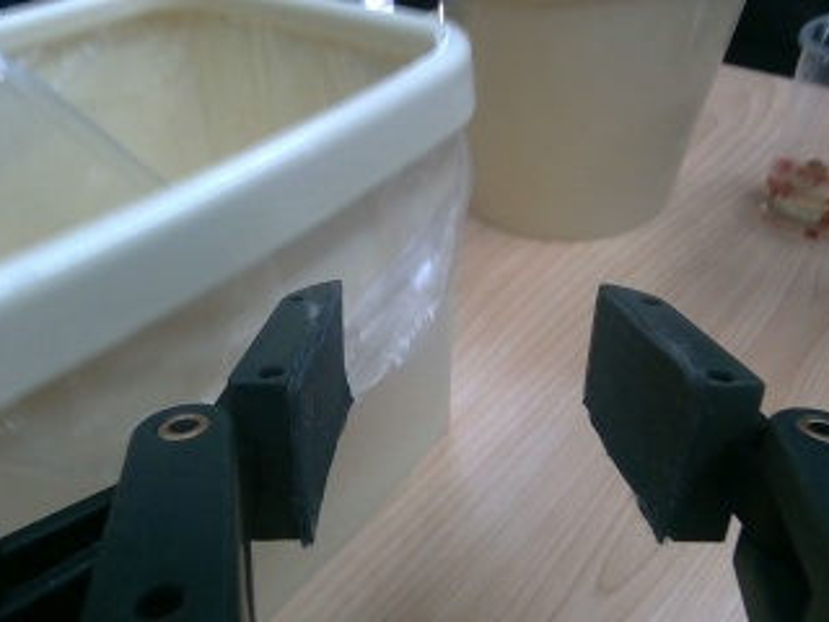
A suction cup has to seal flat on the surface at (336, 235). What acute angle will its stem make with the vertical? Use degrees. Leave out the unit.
77
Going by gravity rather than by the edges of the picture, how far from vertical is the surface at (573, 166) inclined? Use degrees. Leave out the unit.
0
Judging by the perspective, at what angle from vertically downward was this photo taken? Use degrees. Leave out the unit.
46
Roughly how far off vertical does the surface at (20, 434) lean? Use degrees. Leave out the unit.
2
